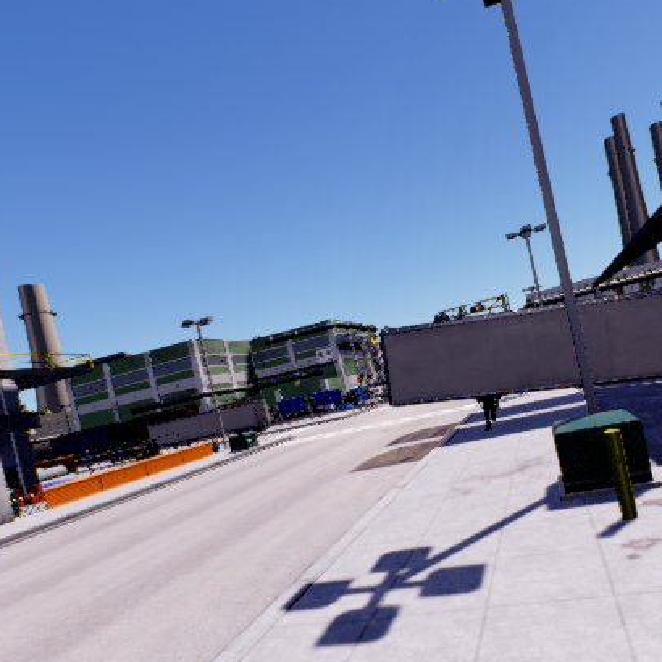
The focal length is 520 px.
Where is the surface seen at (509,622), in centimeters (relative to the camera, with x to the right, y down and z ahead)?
(168, 276, 440)

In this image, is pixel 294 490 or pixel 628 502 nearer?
pixel 628 502

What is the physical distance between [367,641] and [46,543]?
54.1ft

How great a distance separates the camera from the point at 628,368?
15586 millimetres

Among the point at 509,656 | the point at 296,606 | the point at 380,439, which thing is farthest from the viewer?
the point at 380,439

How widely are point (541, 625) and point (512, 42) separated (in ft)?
32.1

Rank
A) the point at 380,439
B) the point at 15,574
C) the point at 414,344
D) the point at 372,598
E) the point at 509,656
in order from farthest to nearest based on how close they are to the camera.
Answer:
the point at 380,439 > the point at 414,344 > the point at 15,574 > the point at 372,598 > the point at 509,656

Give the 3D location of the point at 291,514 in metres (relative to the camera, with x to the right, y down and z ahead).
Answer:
(-0.93, 4.67, 12.82)

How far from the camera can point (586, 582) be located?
187 inches

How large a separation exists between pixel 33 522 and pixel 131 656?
1859cm

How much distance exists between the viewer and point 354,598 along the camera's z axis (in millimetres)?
5942

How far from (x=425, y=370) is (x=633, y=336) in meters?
7.00

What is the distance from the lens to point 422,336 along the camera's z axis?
721 inches

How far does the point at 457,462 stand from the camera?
1285cm

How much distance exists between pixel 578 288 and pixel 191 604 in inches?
3012

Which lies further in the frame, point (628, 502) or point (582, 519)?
point (582, 519)

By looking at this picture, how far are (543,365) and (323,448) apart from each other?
14.0 m

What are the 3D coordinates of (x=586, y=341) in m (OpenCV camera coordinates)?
(8.52, 0.38, 16.14)

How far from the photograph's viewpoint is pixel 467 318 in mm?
17754

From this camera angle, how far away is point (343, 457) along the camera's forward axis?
21.4m

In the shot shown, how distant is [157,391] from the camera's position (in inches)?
3298

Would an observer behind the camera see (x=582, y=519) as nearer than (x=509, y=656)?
No

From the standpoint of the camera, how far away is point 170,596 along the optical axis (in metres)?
8.71
